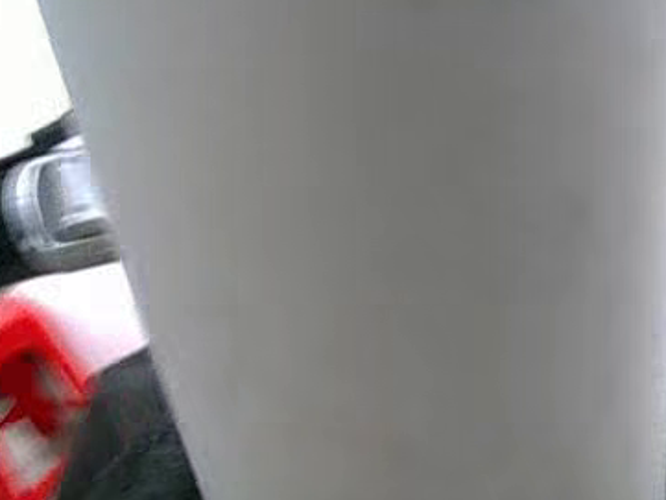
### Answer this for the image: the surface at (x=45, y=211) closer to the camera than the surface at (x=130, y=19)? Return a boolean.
False

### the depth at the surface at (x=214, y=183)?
5.0 centimeters.

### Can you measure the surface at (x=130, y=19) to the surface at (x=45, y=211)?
30.3 centimeters.

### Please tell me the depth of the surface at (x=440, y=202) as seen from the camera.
4.8 centimeters.

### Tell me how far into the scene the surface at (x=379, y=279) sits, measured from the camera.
5.0 centimeters.

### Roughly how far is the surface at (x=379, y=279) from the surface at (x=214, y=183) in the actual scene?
1.3 centimeters.

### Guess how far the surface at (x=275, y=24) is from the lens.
4.5 centimeters.

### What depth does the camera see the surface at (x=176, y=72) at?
4.8 centimeters.

